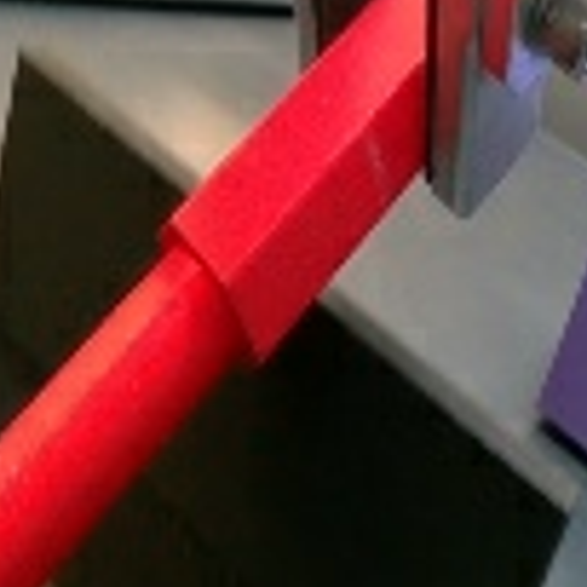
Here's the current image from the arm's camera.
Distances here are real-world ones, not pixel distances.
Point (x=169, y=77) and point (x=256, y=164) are 24.3 centimetres apart.
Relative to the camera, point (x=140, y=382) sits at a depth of 12.3 centimetres.
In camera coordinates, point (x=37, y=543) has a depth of 12.0 centimetres.
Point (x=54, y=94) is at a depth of 17.1 centimetres.
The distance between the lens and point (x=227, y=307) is 12.7 centimetres.
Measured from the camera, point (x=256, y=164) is 12.9 centimetres away.
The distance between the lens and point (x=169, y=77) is 36.2 centimetres.
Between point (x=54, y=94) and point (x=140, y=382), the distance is 6.5 centimetres.
